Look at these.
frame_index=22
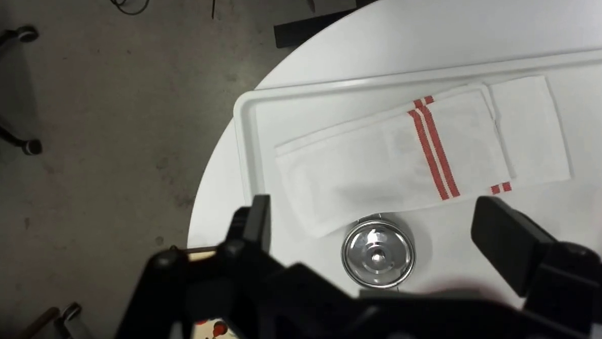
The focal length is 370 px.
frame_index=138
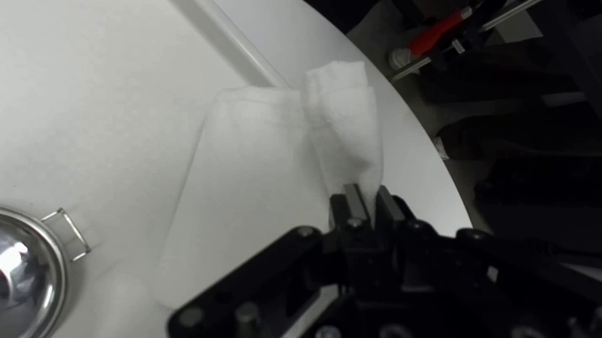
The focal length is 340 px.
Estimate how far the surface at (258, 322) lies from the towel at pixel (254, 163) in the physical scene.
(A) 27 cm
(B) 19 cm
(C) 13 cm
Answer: (B)
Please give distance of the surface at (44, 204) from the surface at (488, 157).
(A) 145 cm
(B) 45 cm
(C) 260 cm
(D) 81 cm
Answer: (A)
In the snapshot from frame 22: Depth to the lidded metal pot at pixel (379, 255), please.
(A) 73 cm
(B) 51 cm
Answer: (B)
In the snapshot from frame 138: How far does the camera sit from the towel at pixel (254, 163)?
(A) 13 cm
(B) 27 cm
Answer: (B)
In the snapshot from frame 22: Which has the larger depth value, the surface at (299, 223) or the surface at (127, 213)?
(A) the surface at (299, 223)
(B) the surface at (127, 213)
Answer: (B)
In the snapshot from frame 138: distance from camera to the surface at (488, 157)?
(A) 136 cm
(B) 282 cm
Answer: (A)
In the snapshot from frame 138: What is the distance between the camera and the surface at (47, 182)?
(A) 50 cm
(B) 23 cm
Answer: (B)
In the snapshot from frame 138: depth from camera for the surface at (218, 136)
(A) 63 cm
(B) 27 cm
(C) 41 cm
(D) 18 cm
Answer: (B)
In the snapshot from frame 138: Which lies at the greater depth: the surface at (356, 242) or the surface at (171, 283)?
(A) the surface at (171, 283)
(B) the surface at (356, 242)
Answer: (A)
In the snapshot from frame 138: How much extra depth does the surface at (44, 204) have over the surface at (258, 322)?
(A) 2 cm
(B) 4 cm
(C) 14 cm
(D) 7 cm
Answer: (C)
